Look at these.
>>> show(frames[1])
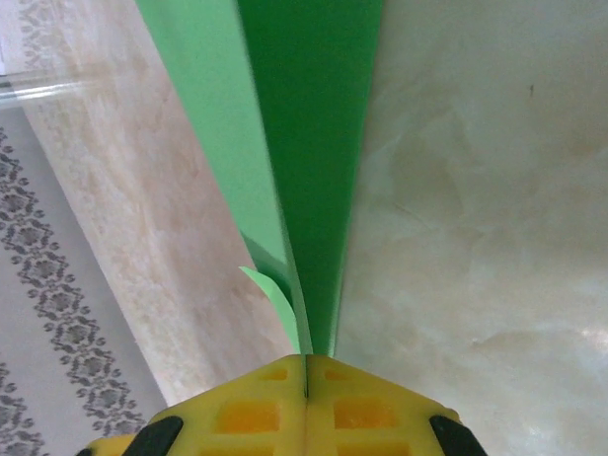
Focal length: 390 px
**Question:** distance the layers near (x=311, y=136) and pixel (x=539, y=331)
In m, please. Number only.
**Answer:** 0.086

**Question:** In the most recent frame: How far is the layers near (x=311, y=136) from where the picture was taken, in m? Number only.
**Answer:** 0.126

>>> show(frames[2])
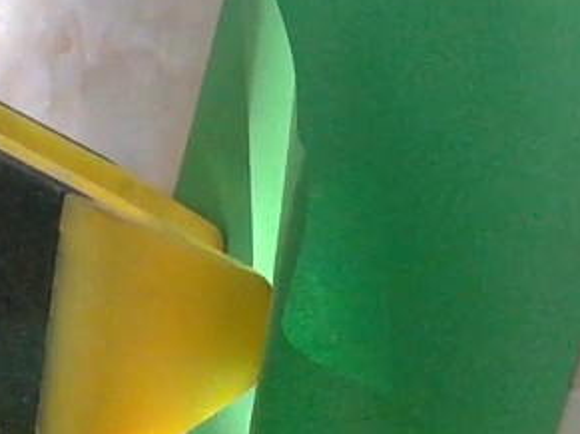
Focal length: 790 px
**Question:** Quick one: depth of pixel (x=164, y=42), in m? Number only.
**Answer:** 0.184

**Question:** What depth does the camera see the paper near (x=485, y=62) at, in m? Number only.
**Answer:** 0.120

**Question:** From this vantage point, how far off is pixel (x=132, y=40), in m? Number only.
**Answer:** 0.194

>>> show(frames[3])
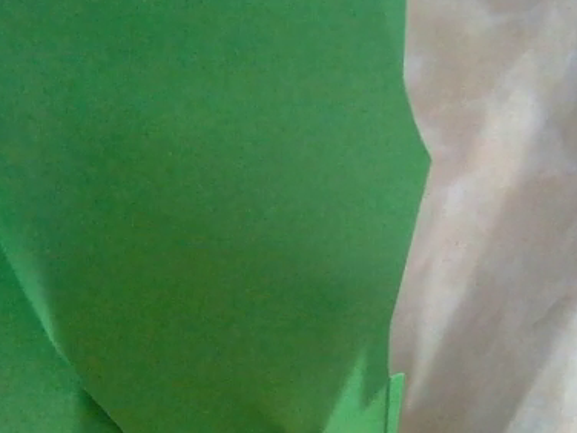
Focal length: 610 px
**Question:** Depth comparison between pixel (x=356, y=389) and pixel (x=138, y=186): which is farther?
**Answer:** pixel (x=356, y=389)

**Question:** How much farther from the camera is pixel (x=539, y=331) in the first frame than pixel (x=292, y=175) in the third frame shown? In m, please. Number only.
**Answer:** 0.023

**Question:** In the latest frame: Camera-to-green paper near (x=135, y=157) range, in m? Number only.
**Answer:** 0.064

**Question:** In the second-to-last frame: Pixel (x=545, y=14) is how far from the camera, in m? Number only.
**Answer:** 0.114

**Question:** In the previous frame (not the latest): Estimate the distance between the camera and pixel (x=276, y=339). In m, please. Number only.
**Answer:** 0.144

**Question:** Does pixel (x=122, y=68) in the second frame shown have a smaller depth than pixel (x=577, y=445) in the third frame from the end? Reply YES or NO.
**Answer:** NO

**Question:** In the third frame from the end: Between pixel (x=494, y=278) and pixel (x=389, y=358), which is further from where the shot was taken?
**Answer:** pixel (x=389, y=358)

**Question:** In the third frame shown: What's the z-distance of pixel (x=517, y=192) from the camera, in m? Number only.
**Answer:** 0.129

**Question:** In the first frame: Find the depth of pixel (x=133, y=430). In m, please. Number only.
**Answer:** 0.643

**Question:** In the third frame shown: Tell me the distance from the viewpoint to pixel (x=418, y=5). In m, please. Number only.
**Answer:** 0.092

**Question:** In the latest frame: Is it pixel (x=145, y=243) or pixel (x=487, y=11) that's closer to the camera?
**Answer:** pixel (x=145, y=243)

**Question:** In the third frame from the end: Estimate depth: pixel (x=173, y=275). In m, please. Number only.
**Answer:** 0.332

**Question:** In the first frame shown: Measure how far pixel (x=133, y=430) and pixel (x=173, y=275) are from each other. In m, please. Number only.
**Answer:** 0.465

